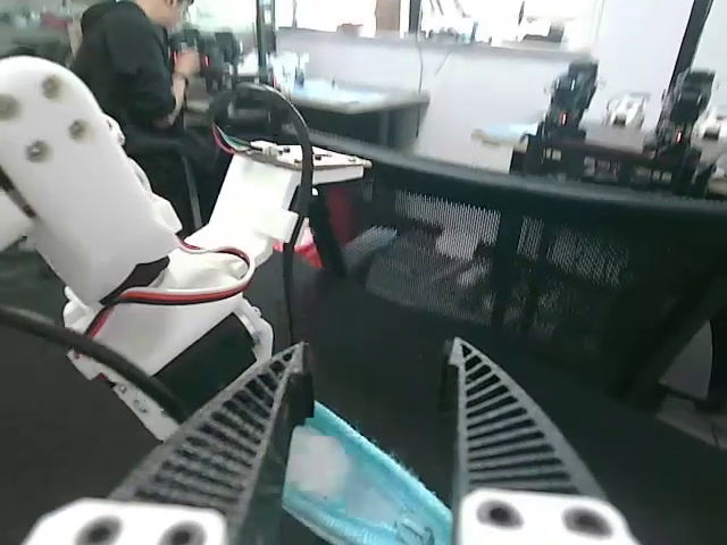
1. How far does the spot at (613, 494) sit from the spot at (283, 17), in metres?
Straight line: 2.734 metres.
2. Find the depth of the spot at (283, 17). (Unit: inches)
The depth is 103.6 inches.
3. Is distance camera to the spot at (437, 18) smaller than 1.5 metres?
No
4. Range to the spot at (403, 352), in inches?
The spot at (403, 352) sits about 19.9 inches away.
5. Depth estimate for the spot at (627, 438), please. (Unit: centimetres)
Roughly 41.8 centimetres.
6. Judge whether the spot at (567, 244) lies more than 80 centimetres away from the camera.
No
